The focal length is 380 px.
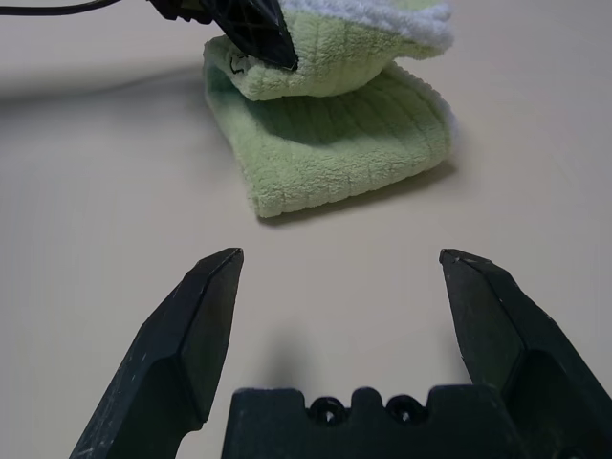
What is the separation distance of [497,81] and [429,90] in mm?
113

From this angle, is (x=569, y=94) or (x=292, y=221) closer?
(x=292, y=221)

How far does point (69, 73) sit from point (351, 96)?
0.229 m

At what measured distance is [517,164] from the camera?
23.3cm

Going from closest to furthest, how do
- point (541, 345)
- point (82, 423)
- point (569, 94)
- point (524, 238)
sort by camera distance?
point (541, 345) → point (82, 423) → point (524, 238) → point (569, 94)

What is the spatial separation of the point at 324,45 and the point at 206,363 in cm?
15.3

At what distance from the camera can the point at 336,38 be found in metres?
0.176

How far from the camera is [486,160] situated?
0.234 metres

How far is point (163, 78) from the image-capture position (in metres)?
0.295

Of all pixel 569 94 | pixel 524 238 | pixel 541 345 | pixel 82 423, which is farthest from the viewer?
pixel 569 94

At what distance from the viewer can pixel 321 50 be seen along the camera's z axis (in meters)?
0.179

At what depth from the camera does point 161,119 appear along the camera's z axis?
25.7 centimetres

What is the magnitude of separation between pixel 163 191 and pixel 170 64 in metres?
0.155

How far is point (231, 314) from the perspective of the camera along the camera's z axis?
109mm

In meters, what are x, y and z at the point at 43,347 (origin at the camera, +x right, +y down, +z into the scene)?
(-0.103, 0.047, 0.149)

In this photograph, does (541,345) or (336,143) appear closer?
(541,345)

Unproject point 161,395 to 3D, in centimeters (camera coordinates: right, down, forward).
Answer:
(-2.8, 3.3, 7.4)

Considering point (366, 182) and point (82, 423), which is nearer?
point (82, 423)

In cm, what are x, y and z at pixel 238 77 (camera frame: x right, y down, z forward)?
(-3.4, -8.2, 20.5)

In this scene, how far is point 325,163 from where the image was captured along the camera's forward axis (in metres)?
0.202

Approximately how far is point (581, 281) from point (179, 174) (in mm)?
215

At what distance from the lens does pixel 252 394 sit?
63 millimetres

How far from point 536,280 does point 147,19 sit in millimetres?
403
